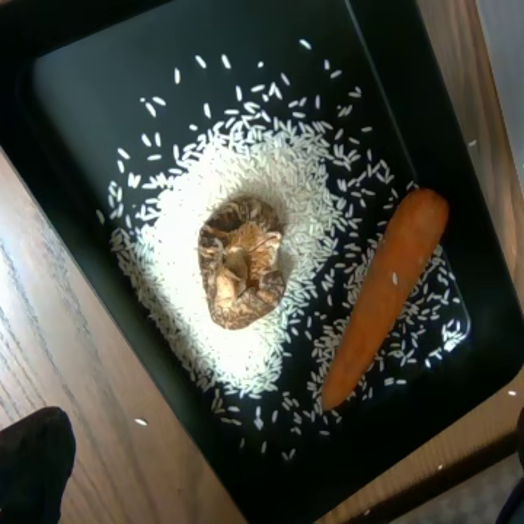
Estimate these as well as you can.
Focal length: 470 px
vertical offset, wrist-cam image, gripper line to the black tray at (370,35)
up by 7.1 centimetres
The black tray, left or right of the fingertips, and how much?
right by 3.9 centimetres
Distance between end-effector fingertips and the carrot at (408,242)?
17.4 centimetres
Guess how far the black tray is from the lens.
24.7 centimetres
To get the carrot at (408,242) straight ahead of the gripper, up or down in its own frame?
down
